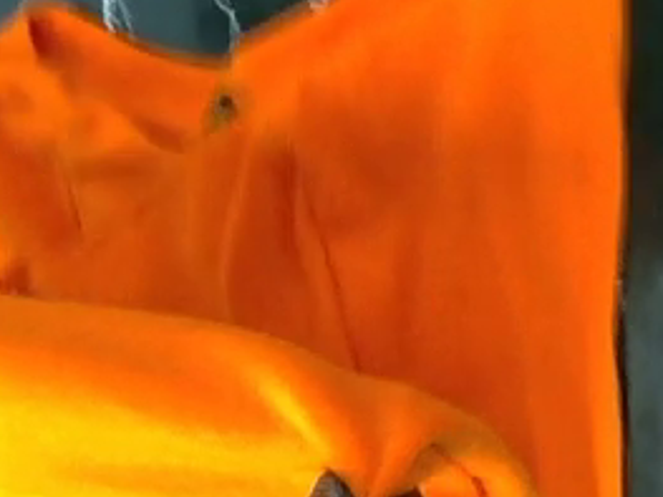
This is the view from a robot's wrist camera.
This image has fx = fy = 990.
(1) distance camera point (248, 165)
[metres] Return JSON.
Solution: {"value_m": 0.252}
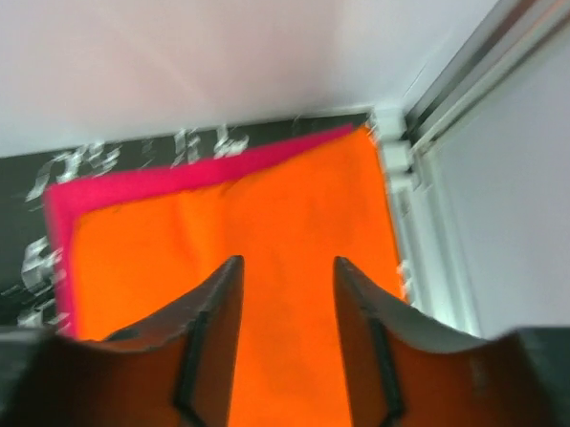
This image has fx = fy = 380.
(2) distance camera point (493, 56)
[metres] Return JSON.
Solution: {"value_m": 0.219}
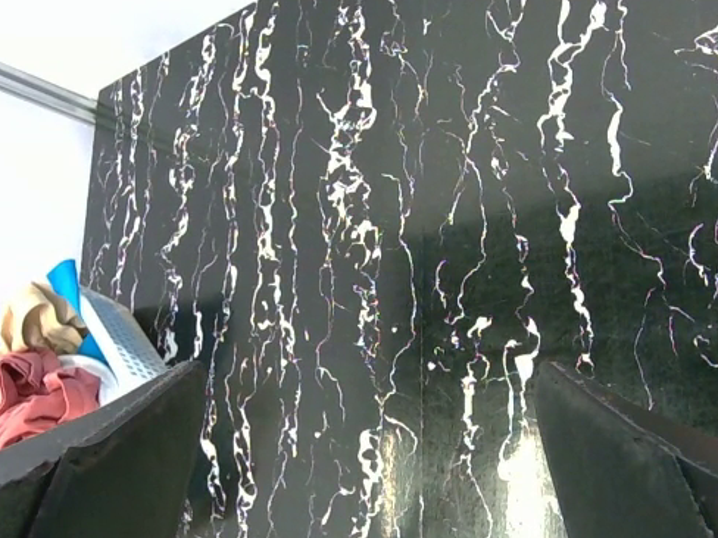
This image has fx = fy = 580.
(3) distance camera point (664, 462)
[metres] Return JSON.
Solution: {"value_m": 0.081}
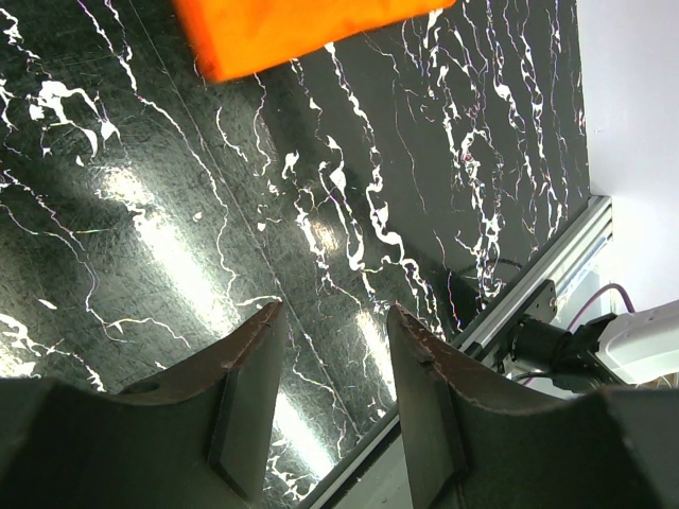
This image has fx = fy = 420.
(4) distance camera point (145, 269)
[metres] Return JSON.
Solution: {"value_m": 0.269}
